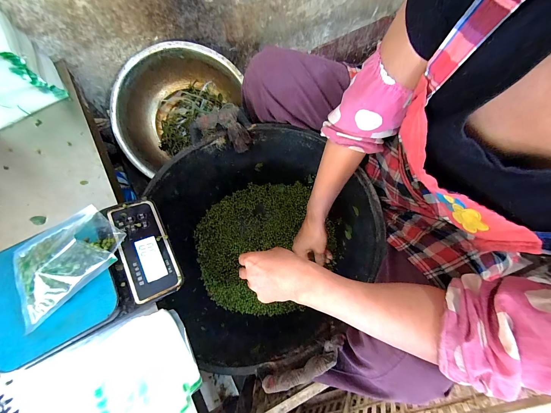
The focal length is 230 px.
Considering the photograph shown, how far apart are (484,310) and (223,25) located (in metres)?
0.756

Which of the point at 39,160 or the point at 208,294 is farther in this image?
the point at 208,294

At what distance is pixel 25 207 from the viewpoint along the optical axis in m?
0.374

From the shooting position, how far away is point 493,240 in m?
0.257

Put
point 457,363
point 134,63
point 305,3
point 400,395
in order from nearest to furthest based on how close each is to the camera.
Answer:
1. point 457,363
2. point 400,395
3. point 134,63
4. point 305,3

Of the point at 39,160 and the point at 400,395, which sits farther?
the point at 39,160

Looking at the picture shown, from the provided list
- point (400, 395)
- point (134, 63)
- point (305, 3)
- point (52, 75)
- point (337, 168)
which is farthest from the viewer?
point (305, 3)

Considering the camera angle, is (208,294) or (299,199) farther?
(299,199)

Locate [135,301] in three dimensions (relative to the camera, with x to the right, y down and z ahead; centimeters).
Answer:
(-17.9, 12.2, 29.6)

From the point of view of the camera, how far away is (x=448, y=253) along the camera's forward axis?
0.343 meters

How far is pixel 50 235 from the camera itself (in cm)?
28.8

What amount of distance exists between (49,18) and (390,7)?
102.3cm

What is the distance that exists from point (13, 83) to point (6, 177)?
0.156 metres

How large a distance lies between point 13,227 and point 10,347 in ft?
0.638

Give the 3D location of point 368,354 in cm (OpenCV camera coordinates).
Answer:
(12.0, 19.2, 30.1)

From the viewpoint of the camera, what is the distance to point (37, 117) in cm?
43.1

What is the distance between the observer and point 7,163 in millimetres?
401

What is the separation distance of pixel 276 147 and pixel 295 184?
0.376ft

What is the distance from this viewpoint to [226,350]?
1.377ft

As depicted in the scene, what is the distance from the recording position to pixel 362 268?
1.520 feet

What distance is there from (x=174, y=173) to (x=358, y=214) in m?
0.412

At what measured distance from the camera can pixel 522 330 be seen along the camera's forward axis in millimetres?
207

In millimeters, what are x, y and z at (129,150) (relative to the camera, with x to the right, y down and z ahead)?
(-351, -136, 559)
